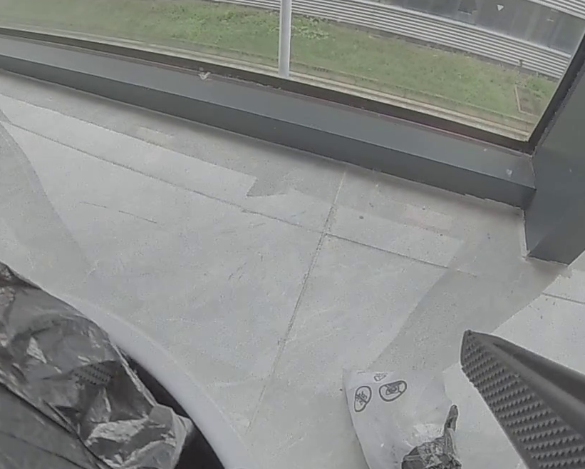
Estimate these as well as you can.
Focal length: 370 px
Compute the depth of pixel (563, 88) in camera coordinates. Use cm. Approx. 39.1 cm.
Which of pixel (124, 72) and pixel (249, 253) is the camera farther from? Pixel (124, 72).
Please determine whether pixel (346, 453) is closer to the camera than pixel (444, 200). Yes.
